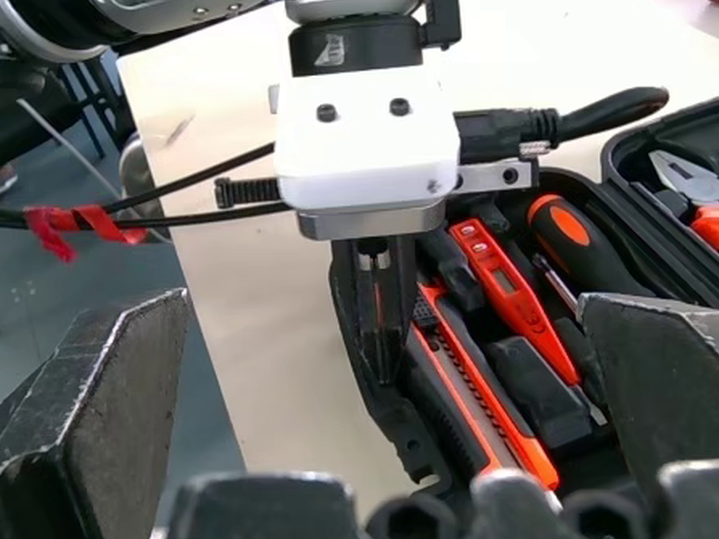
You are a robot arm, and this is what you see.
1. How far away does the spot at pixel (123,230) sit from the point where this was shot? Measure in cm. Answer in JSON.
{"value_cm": 32.0}
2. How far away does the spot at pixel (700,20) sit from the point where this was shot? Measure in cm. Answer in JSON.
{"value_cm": 39.8}
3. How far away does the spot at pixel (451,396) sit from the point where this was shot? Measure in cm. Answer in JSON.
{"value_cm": 24.6}
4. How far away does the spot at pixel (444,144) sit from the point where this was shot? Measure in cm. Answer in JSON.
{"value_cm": 15.7}
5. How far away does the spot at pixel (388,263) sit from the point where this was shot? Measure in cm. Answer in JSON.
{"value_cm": 22.2}
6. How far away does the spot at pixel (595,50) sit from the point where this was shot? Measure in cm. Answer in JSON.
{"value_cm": 39.8}
